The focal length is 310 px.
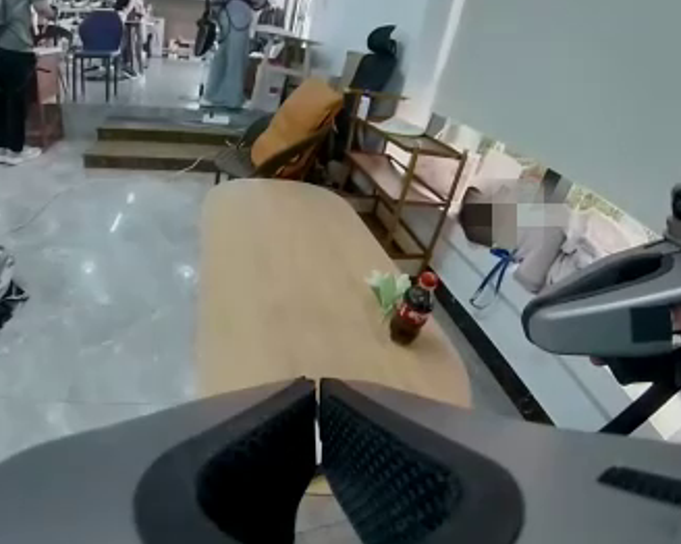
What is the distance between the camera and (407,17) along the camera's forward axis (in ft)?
4.962

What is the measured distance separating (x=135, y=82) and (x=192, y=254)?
3.075 metres

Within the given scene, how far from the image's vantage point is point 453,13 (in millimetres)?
1411

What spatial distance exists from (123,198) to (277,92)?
1.851 metres

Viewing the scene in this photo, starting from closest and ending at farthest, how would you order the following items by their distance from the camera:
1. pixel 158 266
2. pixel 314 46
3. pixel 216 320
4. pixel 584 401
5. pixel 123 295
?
1. pixel 216 320
2. pixel 584 401
3. pixel 123 295
4. pixel 158 266
5. pixel 314 46

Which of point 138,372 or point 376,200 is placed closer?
point 138,372

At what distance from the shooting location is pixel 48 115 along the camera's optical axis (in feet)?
5.461

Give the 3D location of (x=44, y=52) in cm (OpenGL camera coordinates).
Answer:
(-210.9, 149.9, -135.7)

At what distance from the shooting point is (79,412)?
28.75 inches

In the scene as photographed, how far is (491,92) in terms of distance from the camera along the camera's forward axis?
4.430 feet

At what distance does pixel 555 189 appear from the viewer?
1.171 m

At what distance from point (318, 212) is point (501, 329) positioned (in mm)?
855

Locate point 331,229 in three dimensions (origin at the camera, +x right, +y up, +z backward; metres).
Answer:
(-0.027, 0.126, -0.934)

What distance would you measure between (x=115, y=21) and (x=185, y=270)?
2.628 metres

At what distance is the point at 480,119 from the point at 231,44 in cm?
207.2

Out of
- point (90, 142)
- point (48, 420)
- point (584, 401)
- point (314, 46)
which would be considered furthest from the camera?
point (314, 46)

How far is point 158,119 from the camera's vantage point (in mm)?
2139

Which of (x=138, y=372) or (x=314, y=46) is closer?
(x=138, y=372)

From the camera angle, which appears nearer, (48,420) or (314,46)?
(48,420)

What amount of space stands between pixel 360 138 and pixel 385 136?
539 millimetres

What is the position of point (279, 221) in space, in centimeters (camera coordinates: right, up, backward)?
(-18.0, 14.9, -90.9)

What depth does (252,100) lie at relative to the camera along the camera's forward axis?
2.616 m

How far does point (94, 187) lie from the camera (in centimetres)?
155.7
